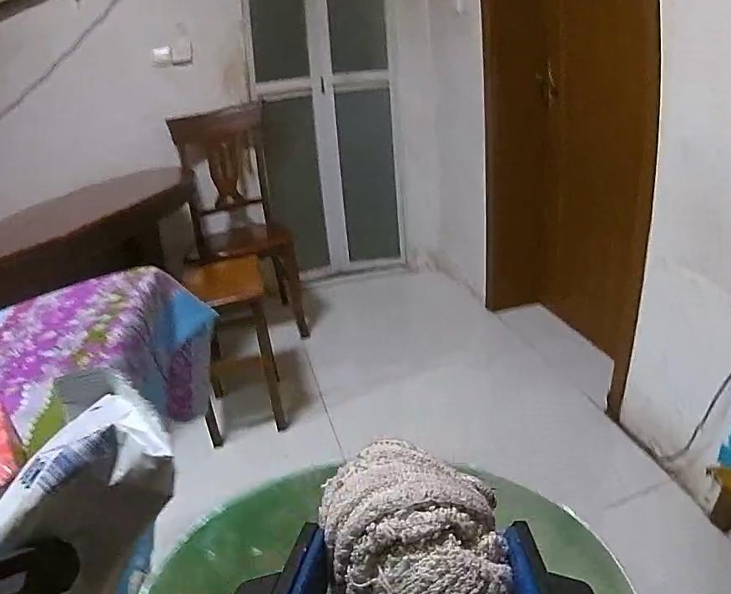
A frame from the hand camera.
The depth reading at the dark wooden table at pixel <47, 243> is 106.8 centimeters.
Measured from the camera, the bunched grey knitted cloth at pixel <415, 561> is 9.1 centimeters away.
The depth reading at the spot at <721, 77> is 81.0 centimeters.
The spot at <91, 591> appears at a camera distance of 14.0 centimeters.
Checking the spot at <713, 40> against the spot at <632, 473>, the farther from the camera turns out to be the spot at <632, 473>.
